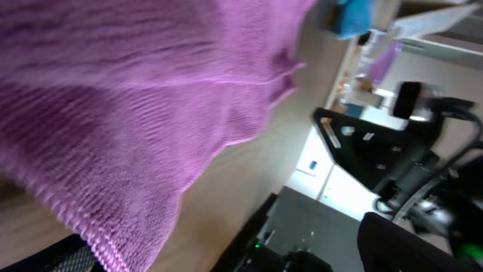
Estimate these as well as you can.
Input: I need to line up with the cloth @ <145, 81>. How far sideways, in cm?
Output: Left 3.8 cm.
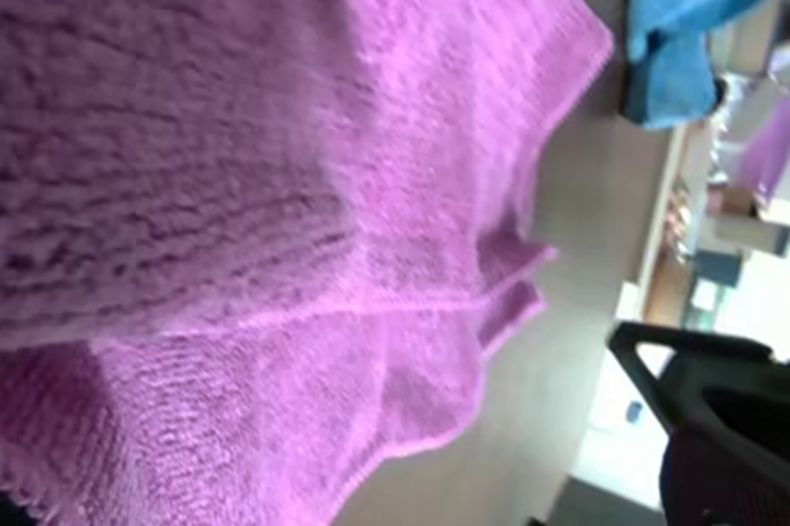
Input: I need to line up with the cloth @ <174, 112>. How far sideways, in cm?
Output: Left 3.3 cm.
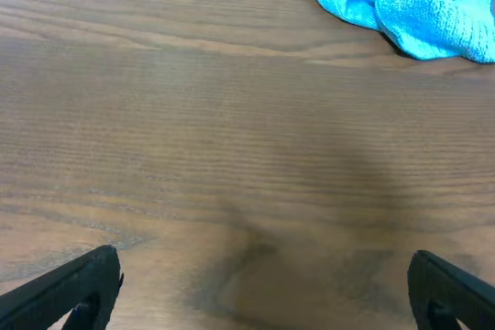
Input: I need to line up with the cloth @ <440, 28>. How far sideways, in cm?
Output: Right 16.9 cm.
